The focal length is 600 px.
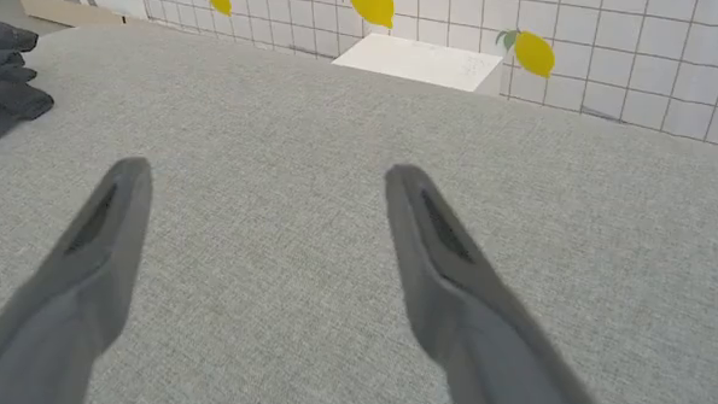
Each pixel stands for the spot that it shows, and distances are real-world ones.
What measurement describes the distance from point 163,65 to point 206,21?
0.783m

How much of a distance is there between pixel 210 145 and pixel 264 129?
0.110ft

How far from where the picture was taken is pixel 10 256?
0.850ft

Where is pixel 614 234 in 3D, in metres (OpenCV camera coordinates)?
(0.103, 0.012, 0.271)

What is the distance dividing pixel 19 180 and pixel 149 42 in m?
0.214

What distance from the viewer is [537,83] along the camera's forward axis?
0.886 metres

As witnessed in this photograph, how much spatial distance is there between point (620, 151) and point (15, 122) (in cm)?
35.8

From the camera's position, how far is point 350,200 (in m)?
0.287

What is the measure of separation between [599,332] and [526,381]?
16.7 centimetres

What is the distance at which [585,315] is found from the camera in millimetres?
235

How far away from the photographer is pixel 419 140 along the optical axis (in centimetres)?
33.2

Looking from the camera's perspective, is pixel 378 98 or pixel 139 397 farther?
pixel 378 98

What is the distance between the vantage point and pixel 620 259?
258 millimetres

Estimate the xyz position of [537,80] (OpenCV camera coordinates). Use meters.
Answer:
(0.249, -0.174, 0.884)

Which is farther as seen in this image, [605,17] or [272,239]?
[605,17]

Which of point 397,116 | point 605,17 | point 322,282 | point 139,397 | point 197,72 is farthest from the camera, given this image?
point 605,17

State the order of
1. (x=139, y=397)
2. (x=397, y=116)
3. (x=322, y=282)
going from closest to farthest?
(x=139, y=397)
(x=322, y=282)
(x=397, y=116)

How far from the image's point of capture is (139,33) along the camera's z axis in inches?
19.69

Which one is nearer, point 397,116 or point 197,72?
point 397,116

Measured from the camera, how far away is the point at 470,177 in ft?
0.993

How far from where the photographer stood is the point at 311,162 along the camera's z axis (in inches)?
12.32

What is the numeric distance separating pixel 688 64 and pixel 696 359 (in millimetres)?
659

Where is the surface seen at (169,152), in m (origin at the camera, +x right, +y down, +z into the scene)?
(-0.105, -0.027, 0.322)
